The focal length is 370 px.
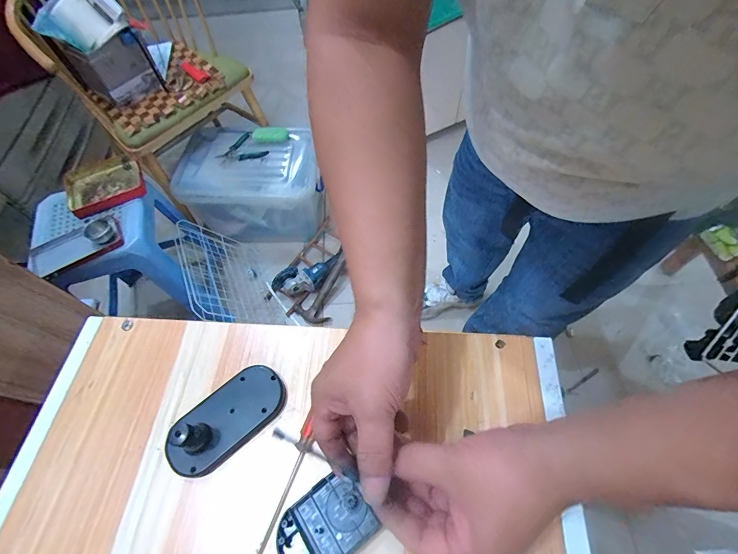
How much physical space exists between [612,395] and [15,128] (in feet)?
6.224

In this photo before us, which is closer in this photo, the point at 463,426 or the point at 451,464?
the point at 451,464

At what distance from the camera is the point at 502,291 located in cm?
83.5

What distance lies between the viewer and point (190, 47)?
1.334 m

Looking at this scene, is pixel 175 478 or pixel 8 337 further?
pixel 8 337

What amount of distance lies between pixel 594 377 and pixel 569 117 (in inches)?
42.97

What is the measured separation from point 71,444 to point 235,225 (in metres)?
1.012

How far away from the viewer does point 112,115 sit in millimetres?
1153

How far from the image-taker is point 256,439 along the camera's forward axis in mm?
375

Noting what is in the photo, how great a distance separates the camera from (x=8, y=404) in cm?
59.3

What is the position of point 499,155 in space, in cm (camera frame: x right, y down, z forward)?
(13.2, -12.2, 36.8)

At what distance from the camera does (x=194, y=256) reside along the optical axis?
1.129m

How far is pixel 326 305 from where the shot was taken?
1252 mm

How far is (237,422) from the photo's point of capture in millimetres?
376

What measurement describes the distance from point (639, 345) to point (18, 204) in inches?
80.27

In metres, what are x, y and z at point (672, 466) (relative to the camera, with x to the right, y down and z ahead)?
(0.180, 0.113, 0.217)

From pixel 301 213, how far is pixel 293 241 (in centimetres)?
12.9

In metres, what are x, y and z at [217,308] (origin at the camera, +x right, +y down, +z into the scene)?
(-0.429, 0.089, 1.033)

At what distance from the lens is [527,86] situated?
0.263 m

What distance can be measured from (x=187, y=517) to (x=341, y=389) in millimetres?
223

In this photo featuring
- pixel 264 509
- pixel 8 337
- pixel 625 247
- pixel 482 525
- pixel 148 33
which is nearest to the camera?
pixel 482 525

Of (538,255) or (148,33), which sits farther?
(148,33)

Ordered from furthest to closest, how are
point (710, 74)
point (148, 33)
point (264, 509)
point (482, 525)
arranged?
point (148, 33) > point (264, 509) > point (482, 525) > point (710, 74)
